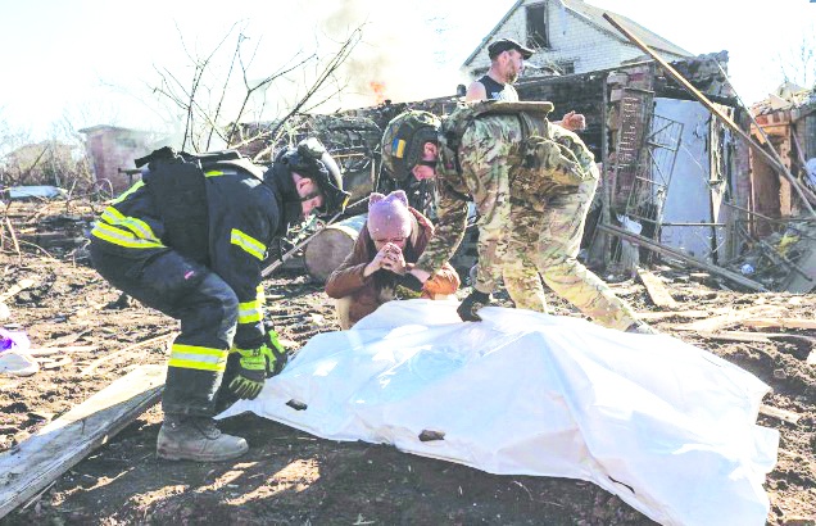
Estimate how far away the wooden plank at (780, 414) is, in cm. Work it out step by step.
Edge pixels: (759, 408), (799, 419)
True size ≈ 20.4 cm
Size in pixels = sqrt((799 - 759)^2 + (419 - 408)^2) = 41 px
Focal length ≈ 660 px
Distance from the camera = focal length * true size / size in pixels = 660 * 20.4 / 41 = 328.4 cm
